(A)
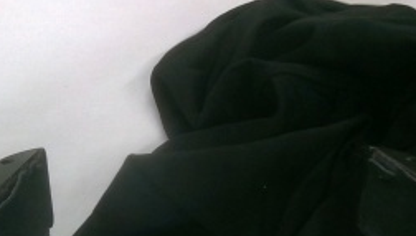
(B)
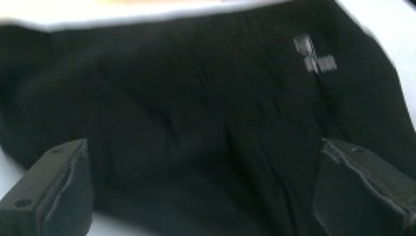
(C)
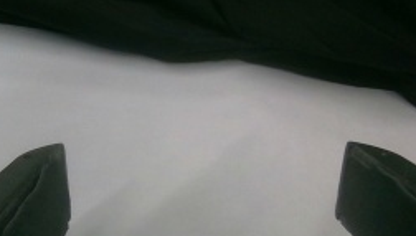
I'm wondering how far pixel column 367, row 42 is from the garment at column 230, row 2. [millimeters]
72
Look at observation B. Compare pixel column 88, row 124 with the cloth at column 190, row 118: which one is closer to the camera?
pixel column 88, row 124
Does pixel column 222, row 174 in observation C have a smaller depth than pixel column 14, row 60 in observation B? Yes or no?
Yes.
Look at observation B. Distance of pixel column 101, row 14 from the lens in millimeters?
282
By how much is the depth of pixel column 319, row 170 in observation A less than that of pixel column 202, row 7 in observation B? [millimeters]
193
